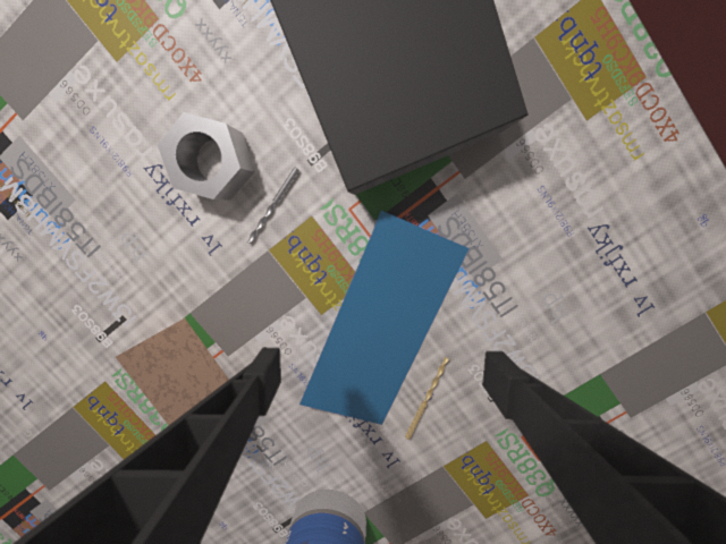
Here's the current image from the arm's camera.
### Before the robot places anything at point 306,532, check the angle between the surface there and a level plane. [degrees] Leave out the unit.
90

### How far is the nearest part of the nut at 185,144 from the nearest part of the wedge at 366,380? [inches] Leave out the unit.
3

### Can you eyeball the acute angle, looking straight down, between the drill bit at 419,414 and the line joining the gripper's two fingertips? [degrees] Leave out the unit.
69

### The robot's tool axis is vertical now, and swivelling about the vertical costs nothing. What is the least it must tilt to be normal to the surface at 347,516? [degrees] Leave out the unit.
89

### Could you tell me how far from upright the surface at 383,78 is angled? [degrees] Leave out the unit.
90

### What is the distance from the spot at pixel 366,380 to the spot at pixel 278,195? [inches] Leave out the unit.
5

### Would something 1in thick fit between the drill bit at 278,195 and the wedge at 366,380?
Yes.

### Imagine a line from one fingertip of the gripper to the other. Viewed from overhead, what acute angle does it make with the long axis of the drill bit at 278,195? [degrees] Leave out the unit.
55

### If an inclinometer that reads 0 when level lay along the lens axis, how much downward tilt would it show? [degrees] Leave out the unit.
78

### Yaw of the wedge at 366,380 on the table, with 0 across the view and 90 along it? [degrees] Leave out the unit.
67

